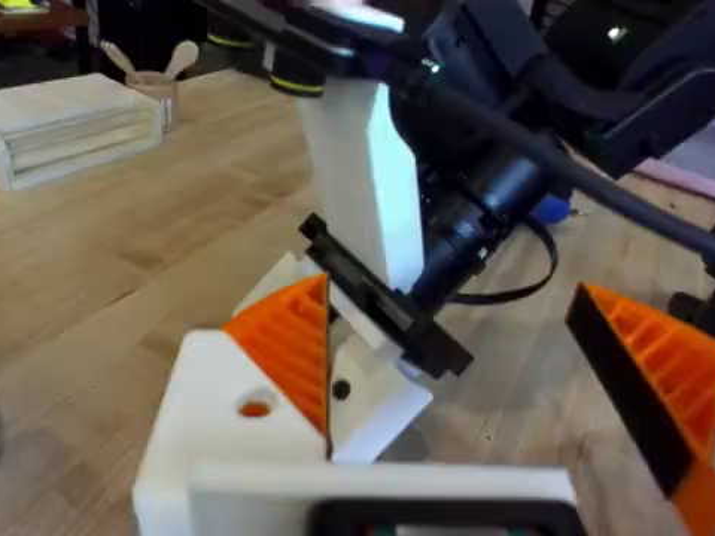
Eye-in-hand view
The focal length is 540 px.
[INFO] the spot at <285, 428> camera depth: 10.0 cm.
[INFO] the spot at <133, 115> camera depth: 60.7 cm.
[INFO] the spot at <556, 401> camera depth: 41.3 cm.
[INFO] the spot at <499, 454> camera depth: 36.3 cm.
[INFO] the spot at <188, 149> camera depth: 64.9 cm.
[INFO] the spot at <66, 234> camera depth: 46.8 cm.
